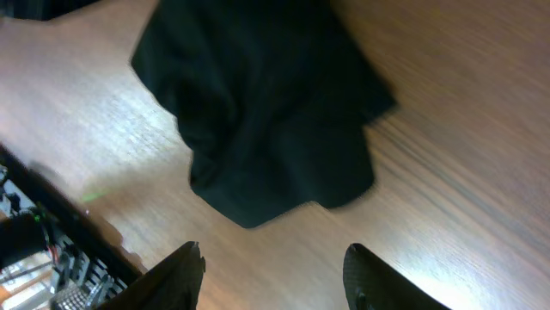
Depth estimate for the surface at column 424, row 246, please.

I'd say 23.0 centimetres.

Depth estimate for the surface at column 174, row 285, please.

I'd say 7.1 centimetres.

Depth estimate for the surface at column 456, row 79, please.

I'd say 19.7 centimetres.

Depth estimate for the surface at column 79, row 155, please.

I'd say 37.9 centimetres.

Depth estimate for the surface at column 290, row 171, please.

I'd say 24.8 centimetres.

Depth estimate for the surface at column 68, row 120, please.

I'd say 37.1 centimetres.

